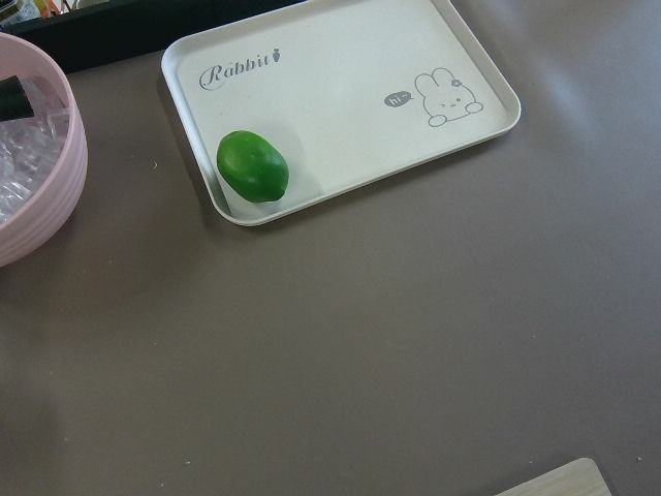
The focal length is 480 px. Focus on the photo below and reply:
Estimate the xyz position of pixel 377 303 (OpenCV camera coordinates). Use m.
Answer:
(0.037, 0.042, 0.383)

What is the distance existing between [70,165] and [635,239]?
1.484 ft

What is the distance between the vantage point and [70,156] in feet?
1.076

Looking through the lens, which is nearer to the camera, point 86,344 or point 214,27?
point 86,344

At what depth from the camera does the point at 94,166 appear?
0.422 metres

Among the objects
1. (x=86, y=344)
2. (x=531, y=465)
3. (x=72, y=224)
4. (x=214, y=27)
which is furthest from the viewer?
(x=214, y=27)

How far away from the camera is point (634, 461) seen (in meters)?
0.344

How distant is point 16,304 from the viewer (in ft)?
1.224

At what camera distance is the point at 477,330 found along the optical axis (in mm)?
378

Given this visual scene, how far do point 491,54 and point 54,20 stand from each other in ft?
1.356

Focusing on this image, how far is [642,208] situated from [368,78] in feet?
0.909

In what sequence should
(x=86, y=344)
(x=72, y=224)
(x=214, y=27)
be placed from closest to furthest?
(x=86, y=344)
(x=72, y=224)
(x=214, y=27)

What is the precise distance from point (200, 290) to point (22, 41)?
227 mm

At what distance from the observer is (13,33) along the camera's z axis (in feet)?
1.369

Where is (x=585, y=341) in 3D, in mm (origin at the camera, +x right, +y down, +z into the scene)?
(200, 71, 377)

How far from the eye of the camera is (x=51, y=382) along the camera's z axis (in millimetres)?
352

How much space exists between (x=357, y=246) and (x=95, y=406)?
232 mm

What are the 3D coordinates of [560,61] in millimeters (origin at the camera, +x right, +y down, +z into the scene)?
(233, -192, 487)

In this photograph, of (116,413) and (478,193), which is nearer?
(116,413)

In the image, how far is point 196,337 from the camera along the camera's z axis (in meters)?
0.368

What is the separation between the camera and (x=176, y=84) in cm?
45.5

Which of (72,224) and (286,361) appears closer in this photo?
(286,361)

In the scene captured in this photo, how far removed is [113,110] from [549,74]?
0.425 meters
